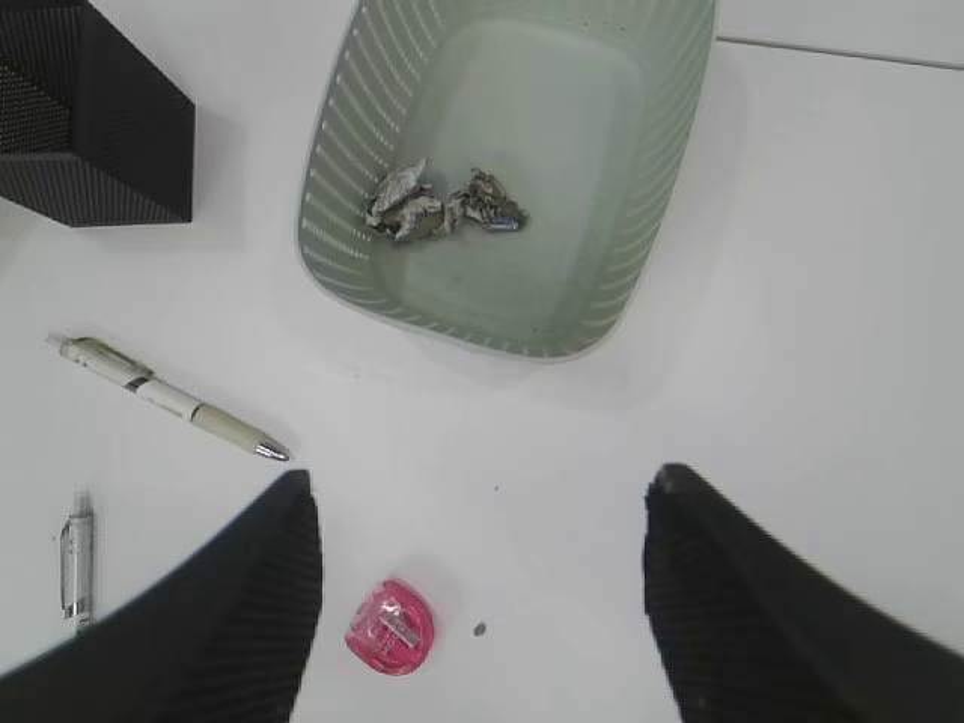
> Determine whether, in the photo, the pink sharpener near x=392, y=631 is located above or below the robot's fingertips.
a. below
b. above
a
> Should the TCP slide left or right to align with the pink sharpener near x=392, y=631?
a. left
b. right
a
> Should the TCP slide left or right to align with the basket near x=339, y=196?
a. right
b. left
b
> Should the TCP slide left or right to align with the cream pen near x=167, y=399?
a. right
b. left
b
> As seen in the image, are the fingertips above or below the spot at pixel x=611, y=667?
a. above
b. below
a
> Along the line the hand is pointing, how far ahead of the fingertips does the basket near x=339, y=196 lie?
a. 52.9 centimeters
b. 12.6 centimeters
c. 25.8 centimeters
c
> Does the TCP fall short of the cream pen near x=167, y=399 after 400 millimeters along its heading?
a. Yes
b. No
b
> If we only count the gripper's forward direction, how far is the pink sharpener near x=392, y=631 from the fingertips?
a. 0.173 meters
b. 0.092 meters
a
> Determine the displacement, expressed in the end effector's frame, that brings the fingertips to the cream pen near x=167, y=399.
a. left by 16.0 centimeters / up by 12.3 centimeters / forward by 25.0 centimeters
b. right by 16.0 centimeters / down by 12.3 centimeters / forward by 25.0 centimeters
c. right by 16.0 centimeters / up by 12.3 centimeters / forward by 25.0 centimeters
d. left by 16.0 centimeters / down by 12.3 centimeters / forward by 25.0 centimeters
d
